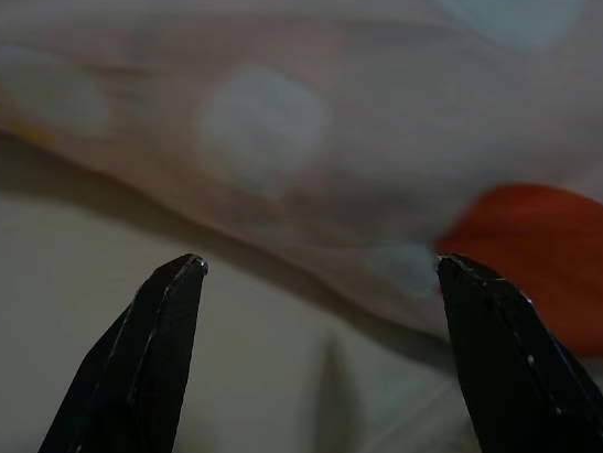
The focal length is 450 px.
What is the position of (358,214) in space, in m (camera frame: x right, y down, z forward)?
(0.017, -0.004, 0.132)

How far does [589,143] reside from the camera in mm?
112

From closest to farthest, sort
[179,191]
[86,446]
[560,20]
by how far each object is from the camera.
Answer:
[86,446]
[560,20]
[179,191]

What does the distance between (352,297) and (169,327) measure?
0.097m

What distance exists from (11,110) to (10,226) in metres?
0.069

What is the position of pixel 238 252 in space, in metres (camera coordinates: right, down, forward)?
(-0.027, 0.011, 0.188)

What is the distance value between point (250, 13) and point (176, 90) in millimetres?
30

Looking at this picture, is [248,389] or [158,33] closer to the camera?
[158,33]

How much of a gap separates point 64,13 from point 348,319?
143 millimetres

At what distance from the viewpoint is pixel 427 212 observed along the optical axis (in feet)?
0.410

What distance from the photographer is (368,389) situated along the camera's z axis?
0.555 ft

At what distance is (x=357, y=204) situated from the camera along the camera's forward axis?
0.130 metres

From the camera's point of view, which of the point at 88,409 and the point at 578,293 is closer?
the point at 88,409

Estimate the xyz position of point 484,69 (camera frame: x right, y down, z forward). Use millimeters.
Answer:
(46, -39, 112)

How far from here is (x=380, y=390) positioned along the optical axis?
17.0 centimetres

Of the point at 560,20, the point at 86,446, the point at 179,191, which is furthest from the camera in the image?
the point at 179,191

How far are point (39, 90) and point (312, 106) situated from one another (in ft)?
0.301

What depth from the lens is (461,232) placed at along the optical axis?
0.126 m

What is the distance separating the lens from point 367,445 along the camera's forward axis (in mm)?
164

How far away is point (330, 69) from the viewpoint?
0.383 feet

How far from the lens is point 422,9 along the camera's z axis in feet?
0.370

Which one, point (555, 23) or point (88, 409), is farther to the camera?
point (555, 23)

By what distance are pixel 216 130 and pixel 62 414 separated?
3.45 inches
